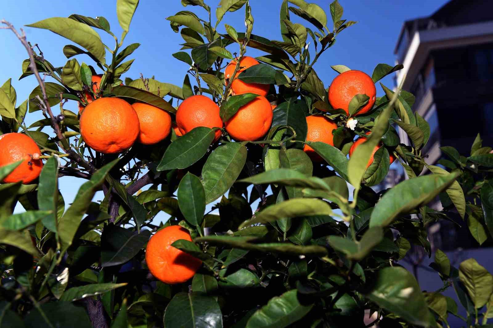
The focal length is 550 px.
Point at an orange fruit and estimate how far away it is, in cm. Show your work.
Position in the image: (109, 125)
Edges: (80, 119), (139, 131)
Span in pixels = √((139 - 80)² + (131 - 119)²) = 60 px
Actual span ≈ 7.4 cm
Distance from the camera = focal length × actual span / span in pixels = 550 × 7.4 / 60 = 67.8 cm
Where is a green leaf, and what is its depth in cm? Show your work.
Position in the image: (263, 246)
Edges: (195, 238), (326, 252)
Span in pixels = √((326 - 195)² + (252 - 238)²) = 132 px
Actual span ≈ 11.8 cm
Distance from the camera = focal length × actual span / span in pixels = 550 × 11.8 / 132 = 49.2 cm
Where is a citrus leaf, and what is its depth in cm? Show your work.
Position in the image: (409, 197)
Edges: (369, 219), (456, 172)
Span in pixels = √((456 - 369)² + (219 - 172)²) = 99 px
Actual span ≈ 8.8 cm
Distance from the camera = focal length × actual span / span in pixels = 550 × 8.8 / 99 = 48.9 cm
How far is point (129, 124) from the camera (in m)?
0.690
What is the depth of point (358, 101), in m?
0.711
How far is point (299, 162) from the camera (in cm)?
67.4
